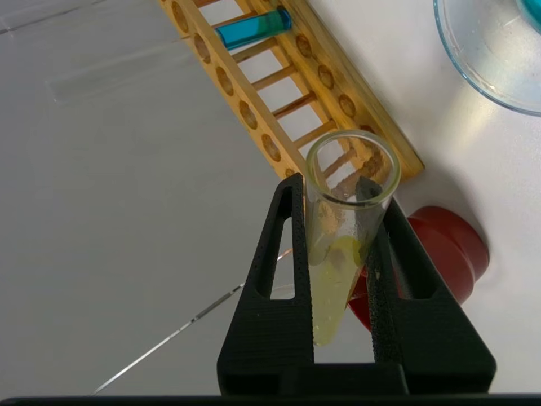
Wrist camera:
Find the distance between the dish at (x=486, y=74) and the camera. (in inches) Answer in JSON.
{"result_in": 5.9}
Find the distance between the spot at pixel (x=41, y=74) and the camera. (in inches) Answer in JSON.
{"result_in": 17.1}
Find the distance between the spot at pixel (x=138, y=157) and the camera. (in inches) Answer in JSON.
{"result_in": 17.3}
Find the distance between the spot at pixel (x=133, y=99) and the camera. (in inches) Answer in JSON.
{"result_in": 17.8}
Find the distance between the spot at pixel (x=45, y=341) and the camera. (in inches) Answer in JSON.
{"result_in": 14.9}
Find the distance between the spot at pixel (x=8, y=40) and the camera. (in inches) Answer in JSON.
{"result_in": 17.1}
